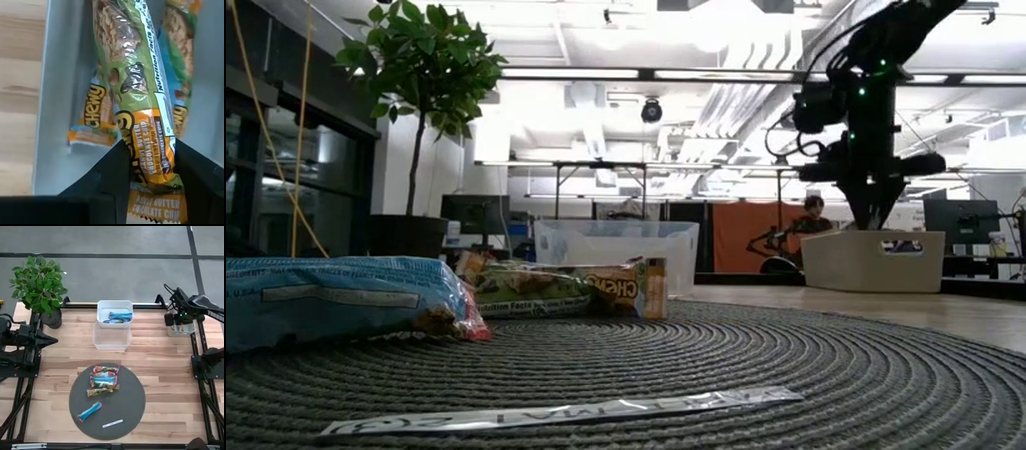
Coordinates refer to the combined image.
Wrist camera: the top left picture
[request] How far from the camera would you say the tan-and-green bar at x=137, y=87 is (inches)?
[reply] 3.6
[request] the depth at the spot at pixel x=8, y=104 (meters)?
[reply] 0.189
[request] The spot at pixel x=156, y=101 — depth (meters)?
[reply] 0.091
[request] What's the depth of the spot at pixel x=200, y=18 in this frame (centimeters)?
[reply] 18.0
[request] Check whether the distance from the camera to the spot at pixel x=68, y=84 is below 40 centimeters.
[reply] yes
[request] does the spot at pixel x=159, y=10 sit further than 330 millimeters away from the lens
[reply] no
